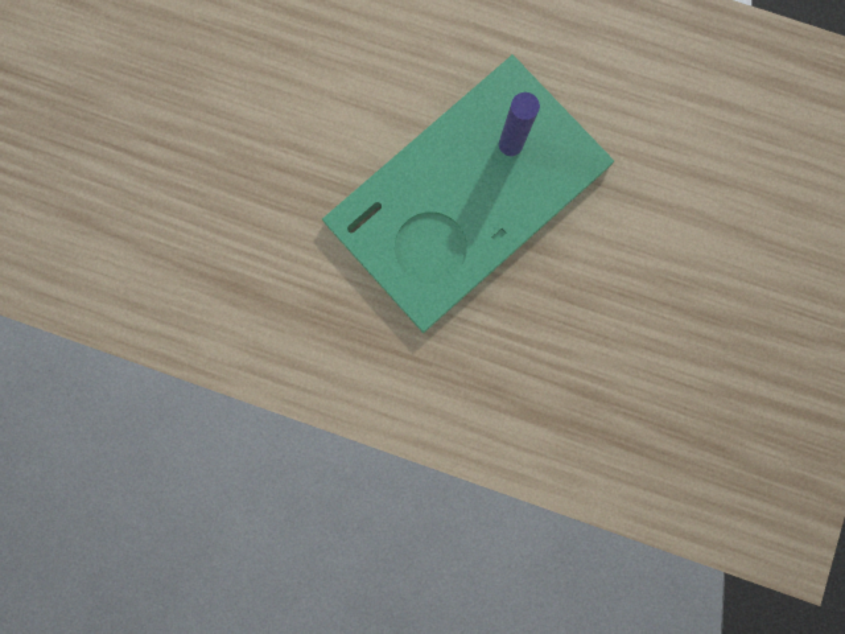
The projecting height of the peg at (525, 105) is 2 in.
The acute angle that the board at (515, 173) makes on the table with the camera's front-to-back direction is 48°.
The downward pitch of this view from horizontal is 84°.
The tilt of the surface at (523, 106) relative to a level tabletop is 0°.
